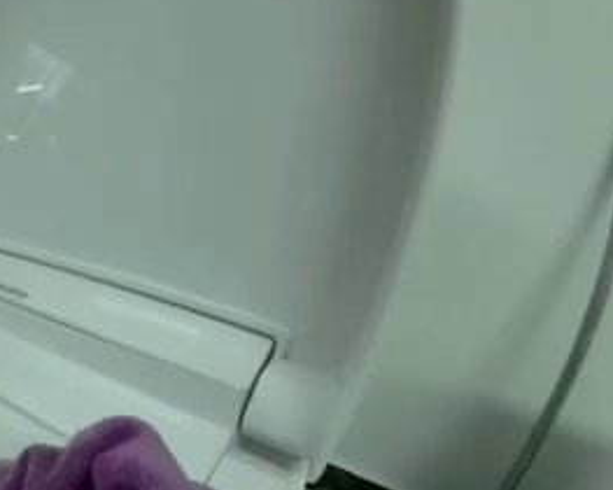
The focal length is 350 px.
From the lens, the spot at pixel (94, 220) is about 201 mm away.
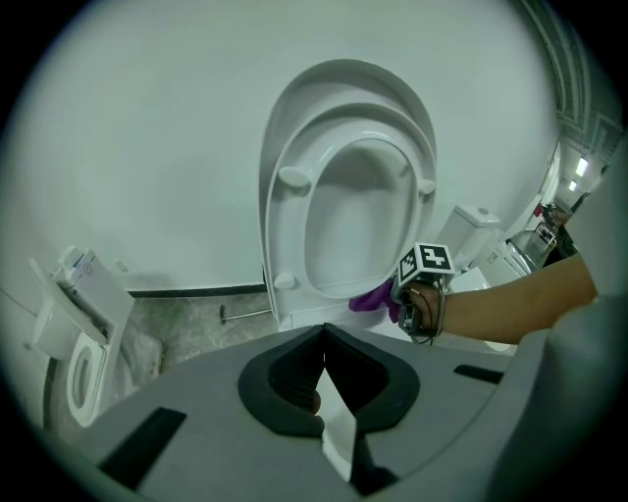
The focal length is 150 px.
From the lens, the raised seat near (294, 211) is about 222 mm away.
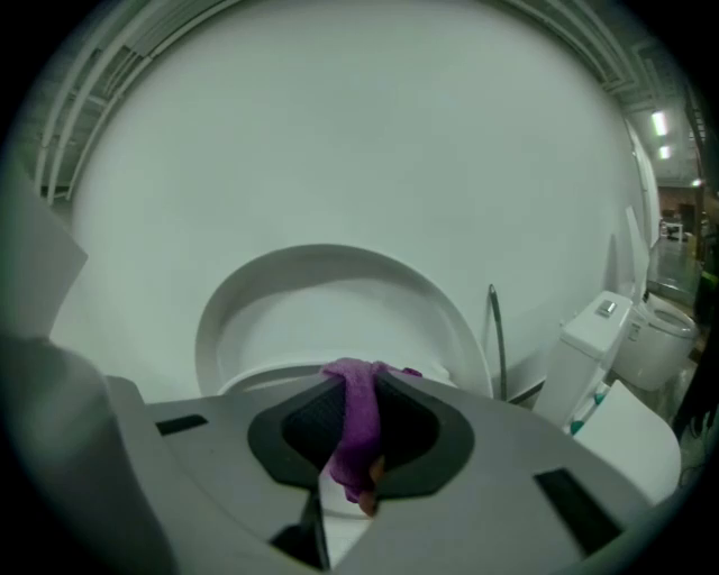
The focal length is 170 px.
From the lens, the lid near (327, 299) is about 177 mm away.
